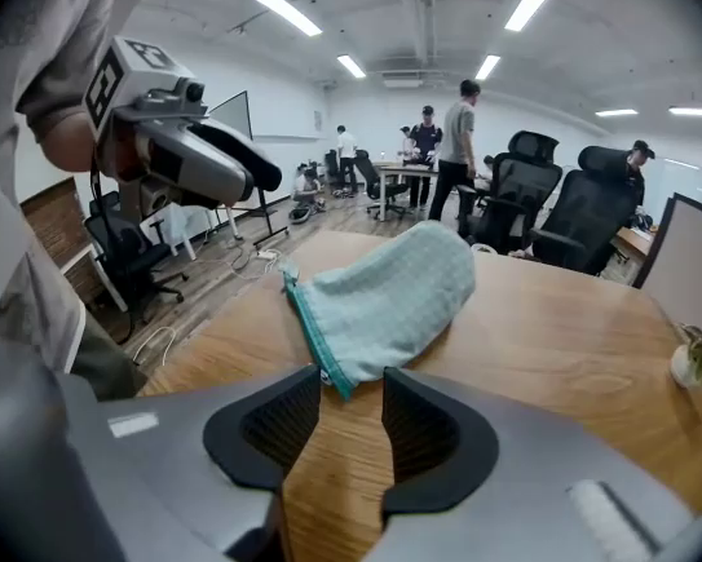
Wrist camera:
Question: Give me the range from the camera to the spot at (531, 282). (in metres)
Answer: It's about 0.234 m away.

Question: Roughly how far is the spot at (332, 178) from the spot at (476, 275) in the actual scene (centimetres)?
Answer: approx 627.6 cm

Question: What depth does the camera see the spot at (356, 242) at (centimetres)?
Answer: I'd say 35.7 cm.

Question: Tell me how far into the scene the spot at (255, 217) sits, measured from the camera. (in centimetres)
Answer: 338.1 cm or so.

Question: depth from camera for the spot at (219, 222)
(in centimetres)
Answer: Close to 293.7 cm.

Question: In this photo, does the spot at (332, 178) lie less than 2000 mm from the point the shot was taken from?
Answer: No.

